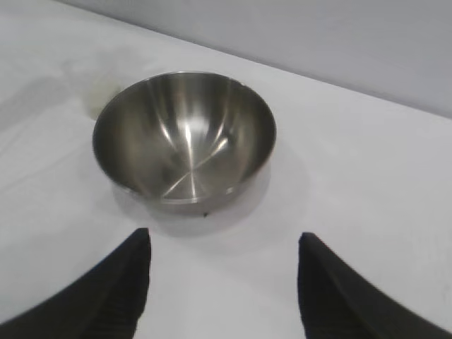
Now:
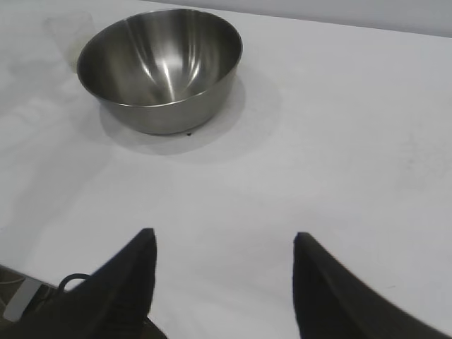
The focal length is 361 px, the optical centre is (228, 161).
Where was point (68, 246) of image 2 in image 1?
hidden
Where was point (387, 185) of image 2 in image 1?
[388, 234]
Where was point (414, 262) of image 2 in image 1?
out of view
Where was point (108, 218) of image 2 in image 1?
hidden
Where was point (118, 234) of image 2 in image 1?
hidden
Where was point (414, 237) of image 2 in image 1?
[419, 288]
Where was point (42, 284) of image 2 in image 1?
out of view
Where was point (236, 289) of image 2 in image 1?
out of view
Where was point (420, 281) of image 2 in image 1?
out of view
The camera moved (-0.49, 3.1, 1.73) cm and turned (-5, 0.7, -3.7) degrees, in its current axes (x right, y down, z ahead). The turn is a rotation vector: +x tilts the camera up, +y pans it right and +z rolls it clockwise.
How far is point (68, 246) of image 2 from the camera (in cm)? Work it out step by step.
Match in image 1: hidden, so can't triangulate
Depth by eye: about 37.8 cm
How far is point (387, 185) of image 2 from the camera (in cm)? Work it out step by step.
Match in image 1: (388, 234)
Lens distortion: small
Corrected for the turn = (388, 234) rotated by (5, -0.7, 3.7) degrees = (377, 211)
Disparity in y = 211 - 185 = 26 px
Pixels from centre = 211 - 161 = 50 px
Depth = (focal length * move down - pixels from centre * move ahead) / disparity = (361 * 3.1 - 50 * 1.73) / 26 = (1119.1 - 86.5) / 26 = 1032.6 / 26 = 39.7 cm
